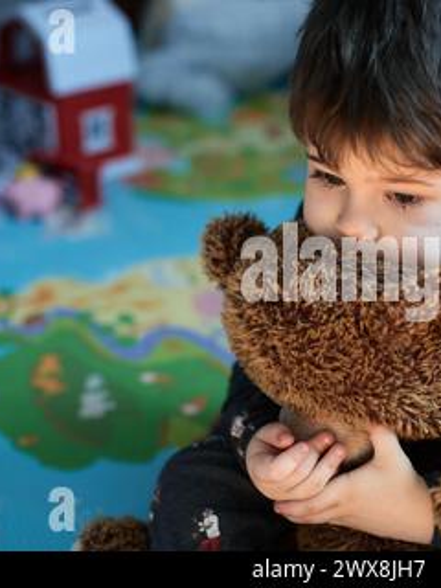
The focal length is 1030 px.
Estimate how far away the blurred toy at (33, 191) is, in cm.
134.5
